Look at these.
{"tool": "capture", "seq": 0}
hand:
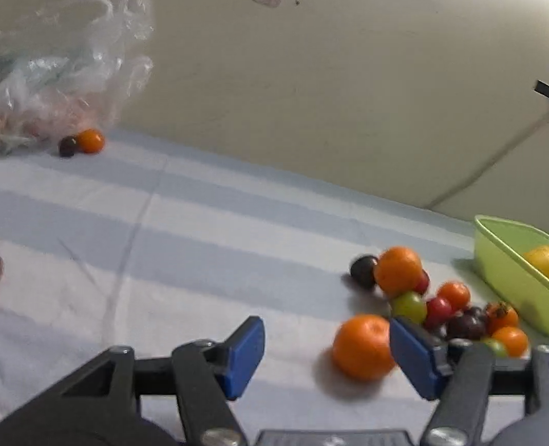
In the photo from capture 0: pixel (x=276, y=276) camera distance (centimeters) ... 28.0
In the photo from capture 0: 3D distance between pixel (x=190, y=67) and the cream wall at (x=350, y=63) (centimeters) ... 20.4
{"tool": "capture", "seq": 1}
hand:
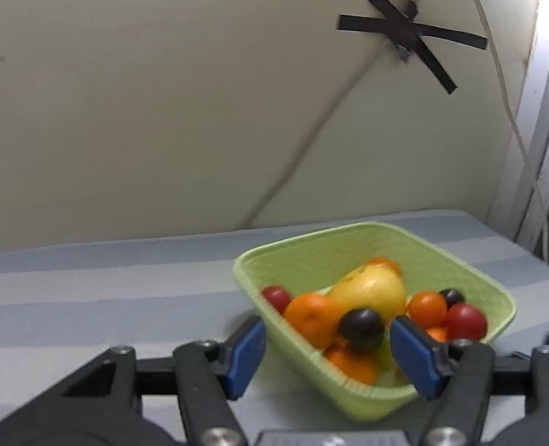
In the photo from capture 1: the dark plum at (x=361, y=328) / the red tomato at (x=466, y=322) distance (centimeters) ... 7.0
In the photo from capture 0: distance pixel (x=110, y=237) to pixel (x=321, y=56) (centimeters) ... 33.7
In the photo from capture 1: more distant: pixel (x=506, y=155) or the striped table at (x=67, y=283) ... pixel (x=506, y=155)
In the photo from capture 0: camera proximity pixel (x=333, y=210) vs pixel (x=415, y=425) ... pixel (x=415, y=425)
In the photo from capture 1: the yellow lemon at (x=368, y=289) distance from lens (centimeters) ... 24.0
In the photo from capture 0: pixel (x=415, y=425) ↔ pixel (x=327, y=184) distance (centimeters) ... 35.8
